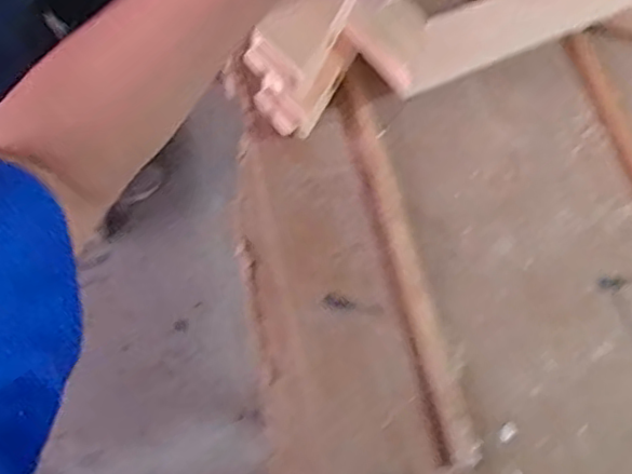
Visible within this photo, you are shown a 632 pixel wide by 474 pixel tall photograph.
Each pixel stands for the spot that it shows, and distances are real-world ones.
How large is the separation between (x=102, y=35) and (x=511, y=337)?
0.414 metres

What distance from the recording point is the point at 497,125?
692mm

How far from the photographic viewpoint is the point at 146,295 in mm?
1380

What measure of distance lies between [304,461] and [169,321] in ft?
2.850

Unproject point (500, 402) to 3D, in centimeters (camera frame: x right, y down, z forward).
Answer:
(14.7, 13.2, 56.4)

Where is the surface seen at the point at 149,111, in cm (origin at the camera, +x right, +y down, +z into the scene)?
(-8.0, -6.0, 33.7)

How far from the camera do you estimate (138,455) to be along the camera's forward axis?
1232 mm

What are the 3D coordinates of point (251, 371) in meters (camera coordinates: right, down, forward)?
(-0.123, 0.255, 1.329)

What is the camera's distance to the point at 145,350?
132.7 centimetres

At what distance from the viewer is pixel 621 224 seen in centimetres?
65.1

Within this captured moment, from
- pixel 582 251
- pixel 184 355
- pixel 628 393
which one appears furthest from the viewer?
pixel 184 355

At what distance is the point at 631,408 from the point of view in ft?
1.874

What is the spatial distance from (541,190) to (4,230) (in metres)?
0.507

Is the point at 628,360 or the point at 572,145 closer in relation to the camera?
the point at 628,360

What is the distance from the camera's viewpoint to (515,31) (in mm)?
687

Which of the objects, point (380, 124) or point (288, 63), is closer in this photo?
point (288, 63)

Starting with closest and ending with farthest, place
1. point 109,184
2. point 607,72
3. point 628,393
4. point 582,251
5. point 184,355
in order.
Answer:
point 109,184
point 628,393
point 582,251
point 607,72
point 184,355

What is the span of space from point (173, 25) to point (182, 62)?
0.056 feet

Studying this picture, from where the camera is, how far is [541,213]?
2.138 ft

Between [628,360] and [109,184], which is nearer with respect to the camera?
[109,184]

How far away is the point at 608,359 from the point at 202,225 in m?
0.986

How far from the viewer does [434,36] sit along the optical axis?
65.7 centimetres

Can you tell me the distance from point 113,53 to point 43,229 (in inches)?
3.40
